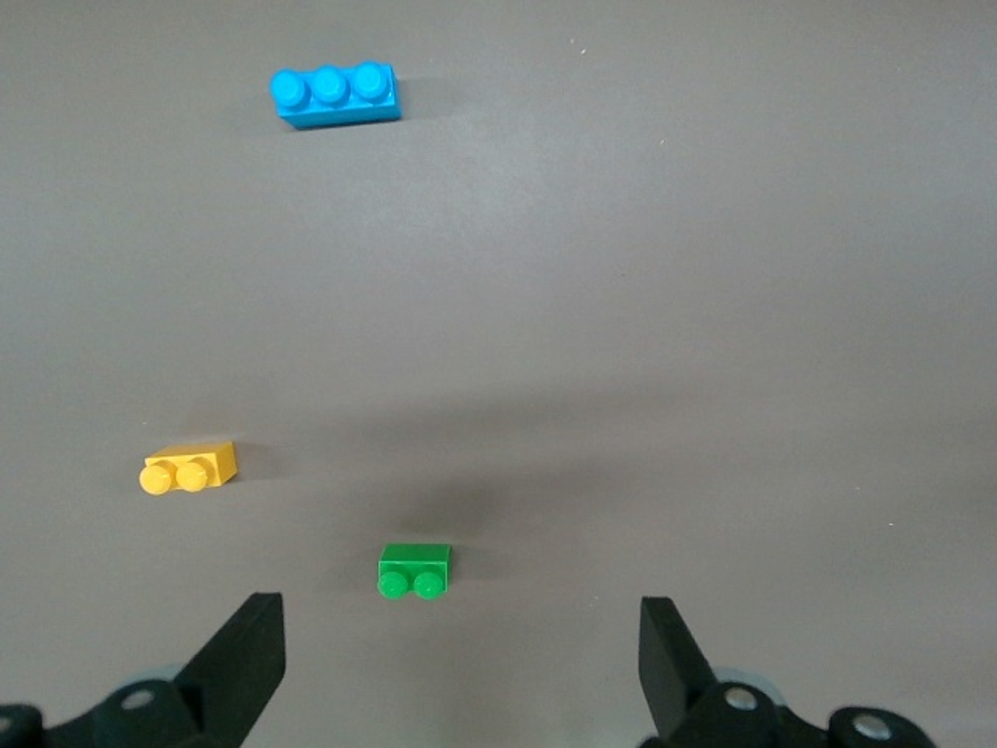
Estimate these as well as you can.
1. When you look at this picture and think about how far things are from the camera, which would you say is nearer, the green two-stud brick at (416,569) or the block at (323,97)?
block
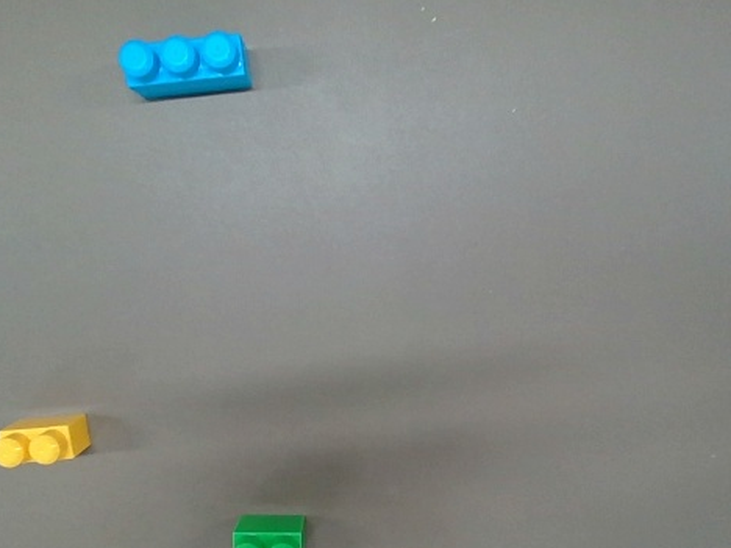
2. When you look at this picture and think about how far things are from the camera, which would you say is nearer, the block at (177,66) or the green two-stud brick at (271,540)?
block
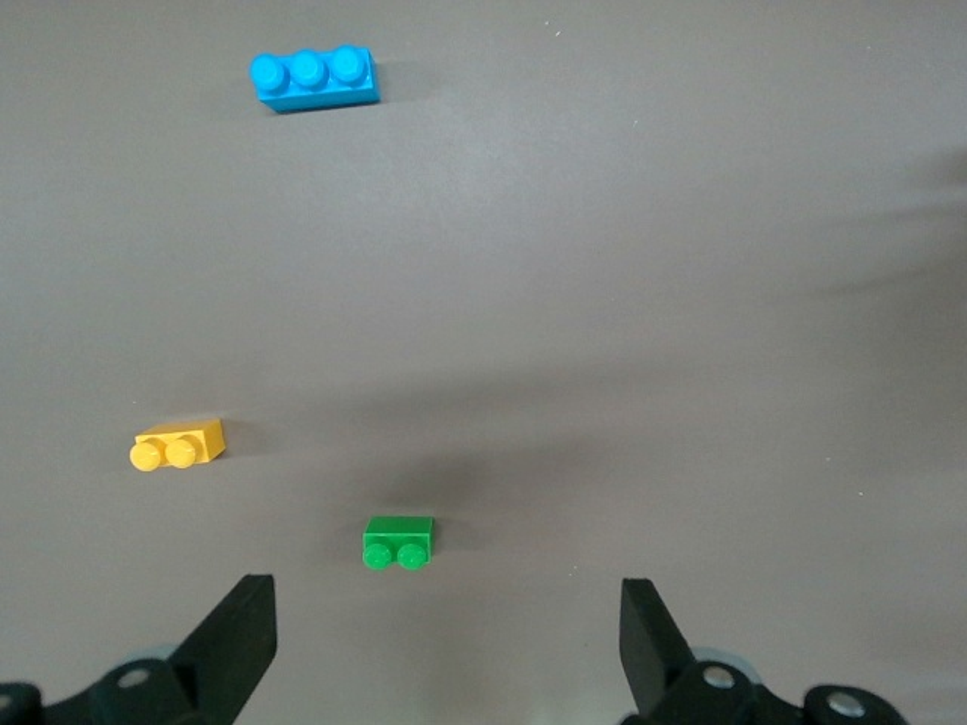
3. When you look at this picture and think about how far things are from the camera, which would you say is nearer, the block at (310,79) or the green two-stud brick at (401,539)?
block
